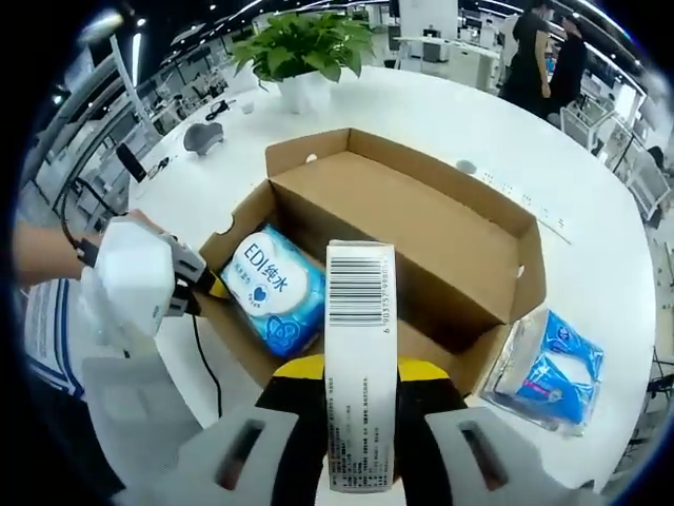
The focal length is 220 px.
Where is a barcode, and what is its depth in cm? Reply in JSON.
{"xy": [356, 292], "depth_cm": 8.4}
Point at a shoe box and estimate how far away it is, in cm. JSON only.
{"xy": [421, 227], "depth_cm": 20.4}
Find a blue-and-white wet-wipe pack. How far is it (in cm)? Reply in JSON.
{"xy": [276, 287], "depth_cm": 20.3}
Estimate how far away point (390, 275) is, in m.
0.086
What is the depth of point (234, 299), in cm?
23.9
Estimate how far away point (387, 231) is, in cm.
19.1
